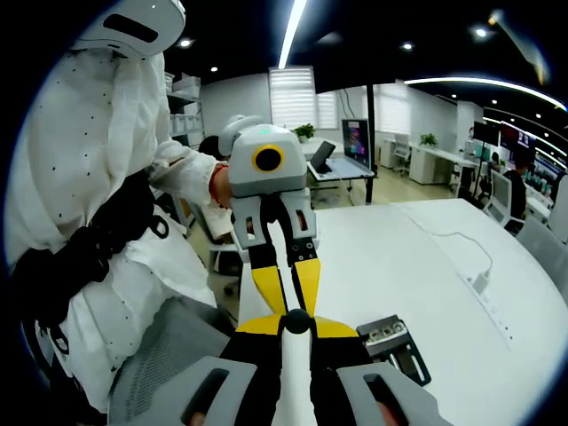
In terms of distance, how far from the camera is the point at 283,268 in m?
0.461

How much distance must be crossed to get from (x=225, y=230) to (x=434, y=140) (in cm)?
432.3

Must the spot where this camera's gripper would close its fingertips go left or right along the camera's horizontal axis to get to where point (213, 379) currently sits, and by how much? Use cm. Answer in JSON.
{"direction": "left", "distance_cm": 3.1}

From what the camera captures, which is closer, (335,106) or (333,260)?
(333,260)

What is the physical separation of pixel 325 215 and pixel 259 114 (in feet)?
13.346

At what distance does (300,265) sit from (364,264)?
351 mm

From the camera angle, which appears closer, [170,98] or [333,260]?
[333,260]

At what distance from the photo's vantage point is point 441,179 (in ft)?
10.163

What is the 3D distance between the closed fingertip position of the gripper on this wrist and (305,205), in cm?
10.1

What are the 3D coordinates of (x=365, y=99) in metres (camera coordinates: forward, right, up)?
(3.645, 1.797, 3.132)

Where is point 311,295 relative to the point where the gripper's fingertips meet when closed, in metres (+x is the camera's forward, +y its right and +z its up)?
(0.013, 0.010, 0.008)

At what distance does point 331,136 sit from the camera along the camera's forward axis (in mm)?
4135

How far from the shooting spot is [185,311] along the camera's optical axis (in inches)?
9.37

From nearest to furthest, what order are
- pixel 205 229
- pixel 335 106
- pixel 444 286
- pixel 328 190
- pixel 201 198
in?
pixel 201 198 → pixel 444 286 → pixel 205 229 → pixel 328 190 → pixel 335 106

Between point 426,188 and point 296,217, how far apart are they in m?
3.912

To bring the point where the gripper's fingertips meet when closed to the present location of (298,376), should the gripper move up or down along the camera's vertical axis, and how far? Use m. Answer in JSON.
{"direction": "down", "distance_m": 0.179}

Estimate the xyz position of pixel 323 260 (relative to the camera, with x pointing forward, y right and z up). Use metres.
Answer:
(0.476, 0.080, -0.087)

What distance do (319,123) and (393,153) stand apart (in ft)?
6.152

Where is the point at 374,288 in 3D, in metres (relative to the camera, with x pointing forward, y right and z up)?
(0.380, 0.183, -0.140)

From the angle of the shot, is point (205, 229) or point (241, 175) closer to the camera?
point (241, 175)

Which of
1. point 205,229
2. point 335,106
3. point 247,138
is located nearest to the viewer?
point 247,138

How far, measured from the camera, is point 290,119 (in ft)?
12.798

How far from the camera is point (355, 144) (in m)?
0.832

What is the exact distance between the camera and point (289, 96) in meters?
3.614

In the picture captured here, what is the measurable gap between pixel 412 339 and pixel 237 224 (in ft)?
1.157

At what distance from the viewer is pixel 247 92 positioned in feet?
11.271

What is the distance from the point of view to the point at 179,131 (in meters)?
1.712
